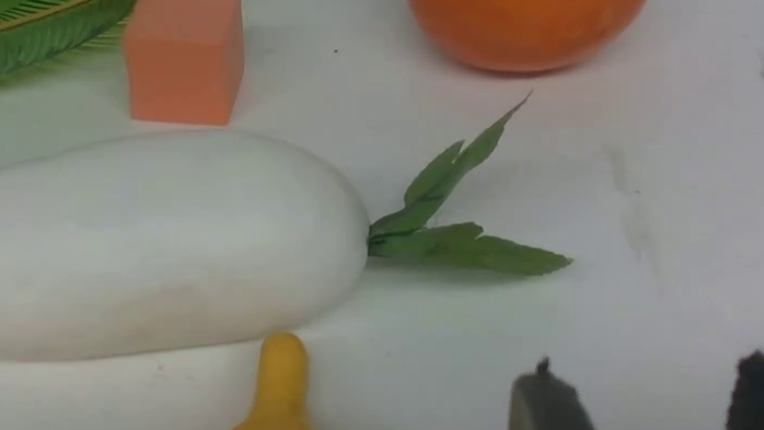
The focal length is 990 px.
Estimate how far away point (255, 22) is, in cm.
40.3
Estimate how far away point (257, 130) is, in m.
0.353
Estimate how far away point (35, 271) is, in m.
0.259
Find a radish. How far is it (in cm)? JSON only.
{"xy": [168, 240], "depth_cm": 26.0}
